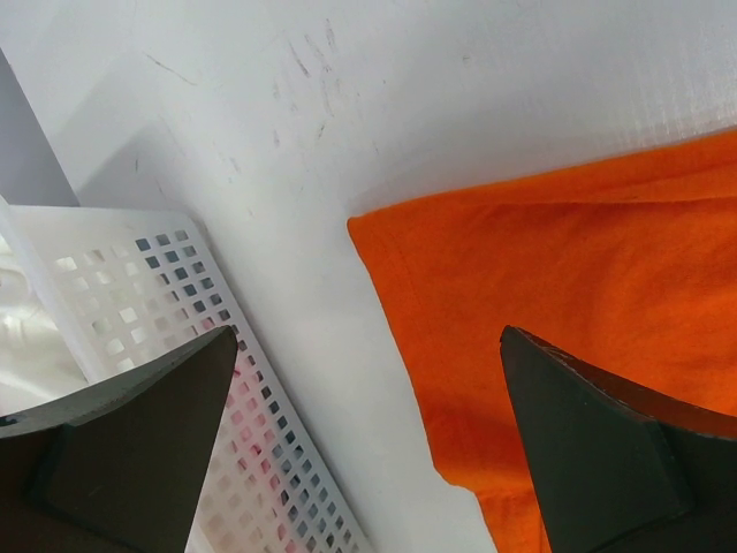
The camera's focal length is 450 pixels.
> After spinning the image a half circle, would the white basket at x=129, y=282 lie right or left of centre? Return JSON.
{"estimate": "right"}
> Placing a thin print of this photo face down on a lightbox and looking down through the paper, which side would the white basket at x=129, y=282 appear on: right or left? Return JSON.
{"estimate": "right"}
